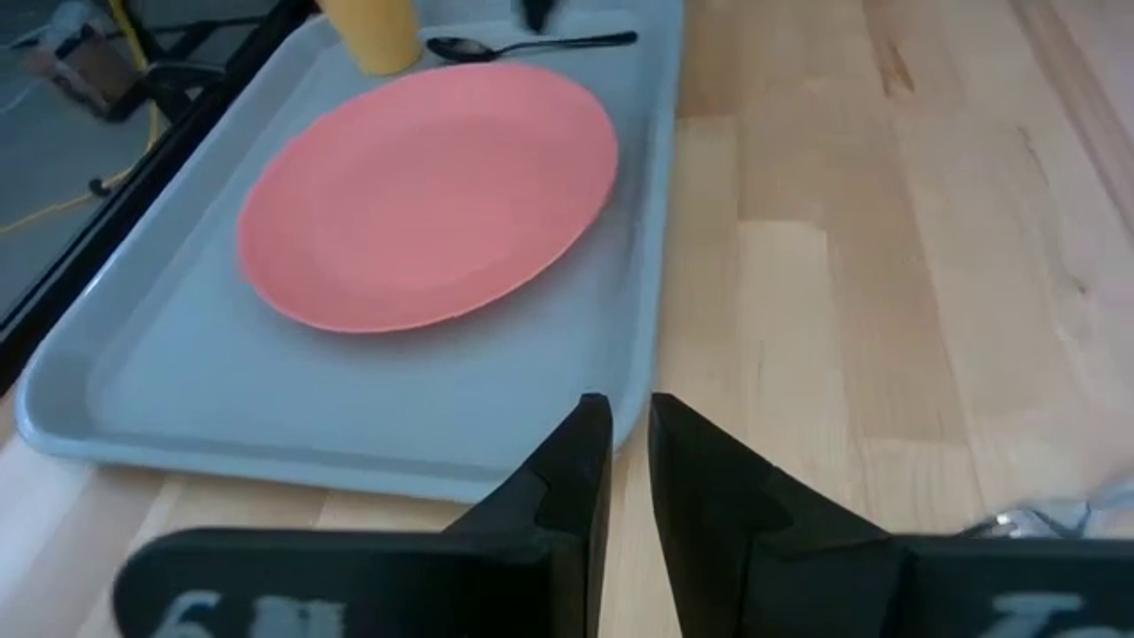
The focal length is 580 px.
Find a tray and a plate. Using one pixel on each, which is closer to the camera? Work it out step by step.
Tray: pixel (179, 381), depth ≈ 33.5 cm
Plate: pixel (434, 192), depth ≈ 39.4 cm
Comparison: 33.5 < 39.4
Closer to the camera: tray
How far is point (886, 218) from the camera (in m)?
0.32
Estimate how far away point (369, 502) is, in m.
0.27
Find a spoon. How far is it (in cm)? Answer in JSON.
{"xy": [458, 50], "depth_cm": 50.4}
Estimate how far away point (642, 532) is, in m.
0.24
